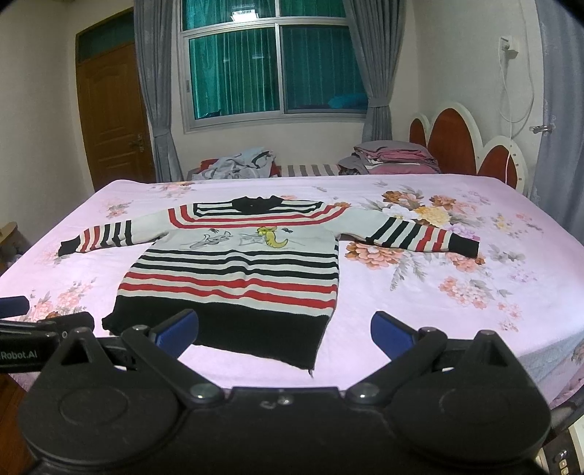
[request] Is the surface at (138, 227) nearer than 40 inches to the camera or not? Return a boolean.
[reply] true
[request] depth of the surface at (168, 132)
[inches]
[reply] The camera is 82.3 inches from the surface at (168, 132).
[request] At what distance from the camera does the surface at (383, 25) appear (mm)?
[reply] The camera is 1619 millimeters from the surface at (383, 25).
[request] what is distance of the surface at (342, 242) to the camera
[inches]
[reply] 24.2 inches or so.
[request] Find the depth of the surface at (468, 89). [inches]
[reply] I'd say 49.5 inches.
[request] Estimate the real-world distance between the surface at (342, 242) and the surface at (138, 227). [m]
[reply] I get 0.559 meters.
